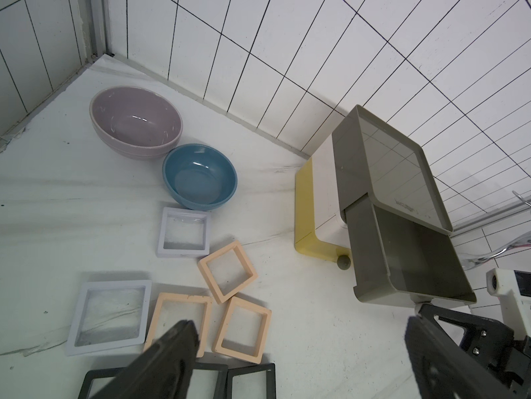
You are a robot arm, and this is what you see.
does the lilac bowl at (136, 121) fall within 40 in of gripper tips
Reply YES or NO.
YES
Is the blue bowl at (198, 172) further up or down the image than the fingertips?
up
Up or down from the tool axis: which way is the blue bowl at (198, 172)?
down
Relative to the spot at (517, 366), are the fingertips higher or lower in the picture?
higher
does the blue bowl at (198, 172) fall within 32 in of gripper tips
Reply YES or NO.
YES
